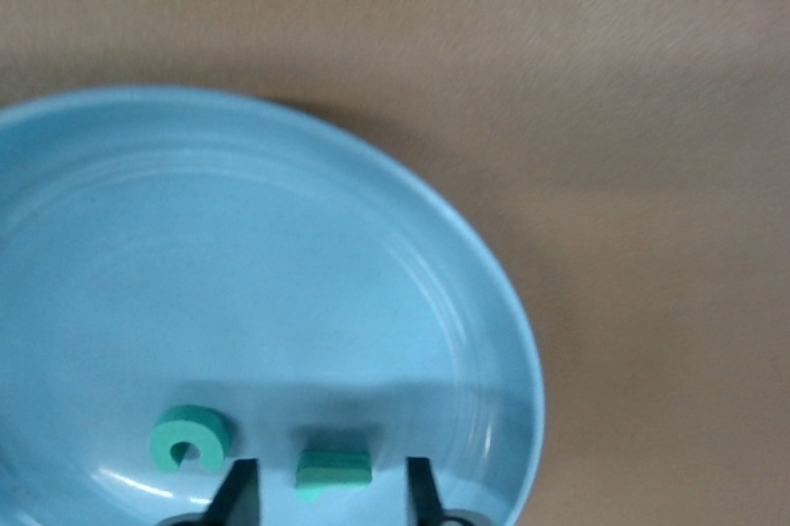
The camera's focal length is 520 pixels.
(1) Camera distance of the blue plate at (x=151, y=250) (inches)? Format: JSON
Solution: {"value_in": 5.8}
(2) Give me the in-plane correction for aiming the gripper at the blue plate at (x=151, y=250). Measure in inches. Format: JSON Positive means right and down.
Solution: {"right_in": -2.0, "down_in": -2.9}
